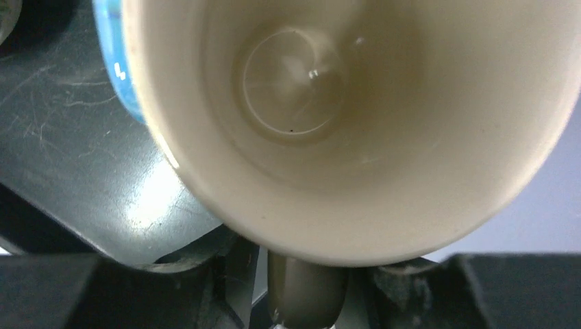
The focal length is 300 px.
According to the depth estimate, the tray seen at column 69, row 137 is 180 millimetres from the camera.
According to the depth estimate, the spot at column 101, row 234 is 195 millimetres from the camera.
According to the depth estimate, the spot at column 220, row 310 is 70 millimetres from the camera.
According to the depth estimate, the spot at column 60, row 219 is 190 millimetres from the camera.
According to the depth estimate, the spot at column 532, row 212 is 214 millimetres from the camera.
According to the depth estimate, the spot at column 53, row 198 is 187 millimetres from the camera.
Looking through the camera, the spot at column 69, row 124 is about 179 millimetres away.
